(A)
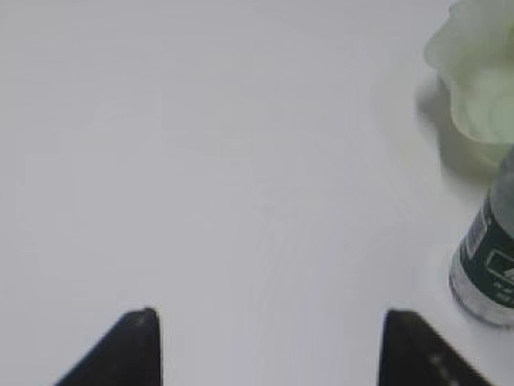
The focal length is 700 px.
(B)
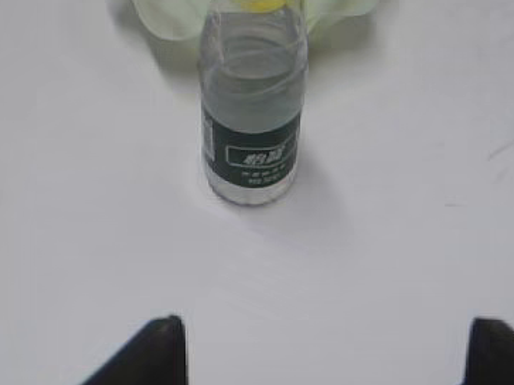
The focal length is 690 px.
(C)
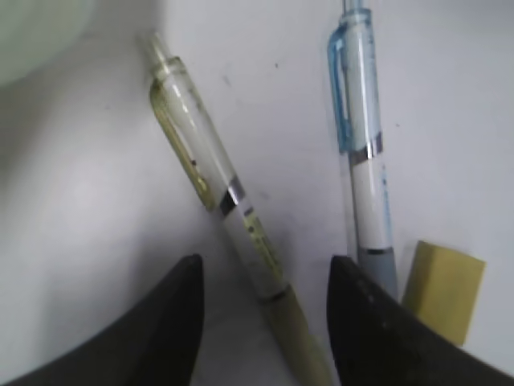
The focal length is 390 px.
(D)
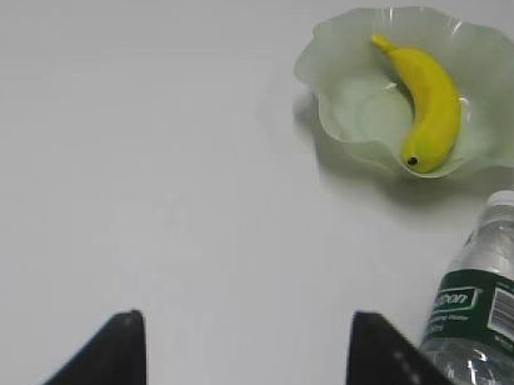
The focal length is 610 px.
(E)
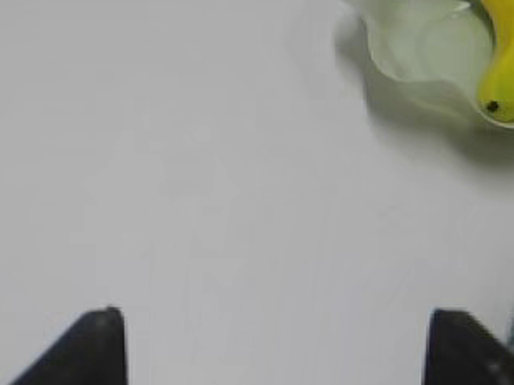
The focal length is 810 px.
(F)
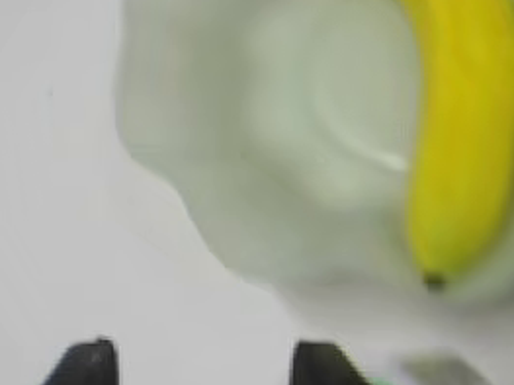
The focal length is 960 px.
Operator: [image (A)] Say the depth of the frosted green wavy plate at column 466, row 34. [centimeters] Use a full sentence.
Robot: From where the picture was taken, the frosted green wavy plate at column 466, row 34 is about 54.1 centimetres away.
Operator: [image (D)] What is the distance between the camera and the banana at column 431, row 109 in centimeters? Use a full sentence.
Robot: Along the camera's viewing axis, the banana at column 431, row 109 is 50.8 centimetres out.
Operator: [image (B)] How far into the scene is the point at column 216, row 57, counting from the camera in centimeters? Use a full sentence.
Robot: The point at column 216, row 57 has a depth from the camera of 33.2 centimetres.
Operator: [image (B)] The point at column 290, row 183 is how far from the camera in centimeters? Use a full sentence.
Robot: Measured from the camera, the point at column 290, row 183 is 42.1 centimetres away.
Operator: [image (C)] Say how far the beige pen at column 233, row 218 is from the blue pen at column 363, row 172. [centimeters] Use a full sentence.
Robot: The actual distance between the beige pen at column 233, row 218 and the blue pen at column 363, row 172 is close to 5.2 centimetres.
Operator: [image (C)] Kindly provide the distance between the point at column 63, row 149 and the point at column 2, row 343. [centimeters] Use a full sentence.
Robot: The point at column 2, row 343 lies at a distance from the point at column 63, row 149 of about 6.5 centimetres.
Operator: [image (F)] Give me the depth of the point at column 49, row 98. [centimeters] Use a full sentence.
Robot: The distance from the camera to the point at column 49, row 98 is 43.5 centimetres.
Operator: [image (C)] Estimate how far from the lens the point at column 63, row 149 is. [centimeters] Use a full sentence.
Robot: The scene depth at the point at column 63, row 149 is 12.9 centimetres.
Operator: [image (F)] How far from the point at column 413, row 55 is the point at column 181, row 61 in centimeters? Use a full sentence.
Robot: The point at column 181, row 61 and the point at column 413, row 55 sit about 9.2 centimetres from each other.
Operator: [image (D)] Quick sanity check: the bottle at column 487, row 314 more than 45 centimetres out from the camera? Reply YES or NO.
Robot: NO
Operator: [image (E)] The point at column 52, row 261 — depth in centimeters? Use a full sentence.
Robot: From the look of it, the point at column 52, row 261 is 41.6 centimetres from the camera.
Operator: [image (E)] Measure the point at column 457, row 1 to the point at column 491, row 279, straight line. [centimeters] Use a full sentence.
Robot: The actual distance between the point at column 457, row 1 and the point at column 491, row 279 is close to 23.7 centimetres.
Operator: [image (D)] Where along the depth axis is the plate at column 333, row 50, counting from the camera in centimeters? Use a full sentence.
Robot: The scene depth at the plate at column 333, row 50 is 55.7 centimetres.
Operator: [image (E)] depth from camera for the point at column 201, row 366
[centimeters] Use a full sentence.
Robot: The z-distance from the camera to the point at column 201, row 366 is 38.4 centimetres.
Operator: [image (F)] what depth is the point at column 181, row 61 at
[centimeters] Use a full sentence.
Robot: The point at column 181, row 61 appears at a camera distance of 37.7 centimetres.
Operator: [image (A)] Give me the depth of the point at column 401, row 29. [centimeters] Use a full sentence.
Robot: The z-distance from the camera to the point at column 401, row 29 is 60.6 centimetres.
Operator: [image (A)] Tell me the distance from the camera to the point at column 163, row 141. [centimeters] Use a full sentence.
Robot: Looking through the camera, the point at column 163, row 141 is about 49.1 centimetres away.
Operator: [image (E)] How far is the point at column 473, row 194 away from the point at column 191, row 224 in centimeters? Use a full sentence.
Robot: The point at column 473, row 194 and the point at column 191, row 224 are 16.0 centimetres apart.
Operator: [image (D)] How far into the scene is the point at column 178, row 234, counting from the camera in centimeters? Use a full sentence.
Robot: The depth of the point at column 178, row 234 is 44.3 centimetres.
